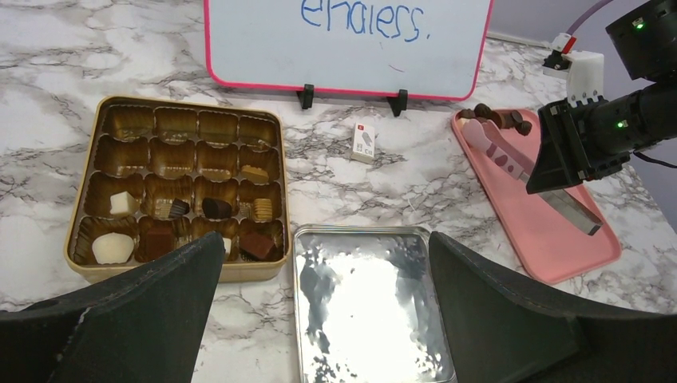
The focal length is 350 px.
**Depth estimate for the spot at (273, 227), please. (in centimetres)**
35.3 centimetres

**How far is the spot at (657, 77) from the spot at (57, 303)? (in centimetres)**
44.6 centimetres

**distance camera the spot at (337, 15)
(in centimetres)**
45.7 centimetres

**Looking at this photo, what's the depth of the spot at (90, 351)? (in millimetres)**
69 millimetres

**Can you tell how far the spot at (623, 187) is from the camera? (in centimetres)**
67.2 centimetres

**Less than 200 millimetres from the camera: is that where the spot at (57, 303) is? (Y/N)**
Y

